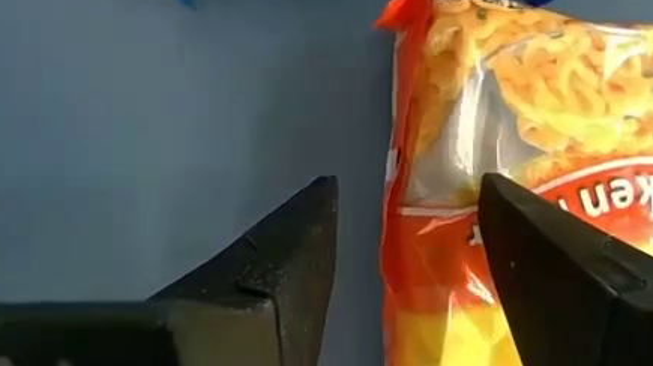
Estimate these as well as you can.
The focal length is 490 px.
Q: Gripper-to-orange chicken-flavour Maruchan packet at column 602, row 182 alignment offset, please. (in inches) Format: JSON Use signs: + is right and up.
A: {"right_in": 1.6, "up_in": 0.2}
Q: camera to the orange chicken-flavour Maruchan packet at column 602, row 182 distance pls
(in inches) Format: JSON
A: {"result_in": 4.2}
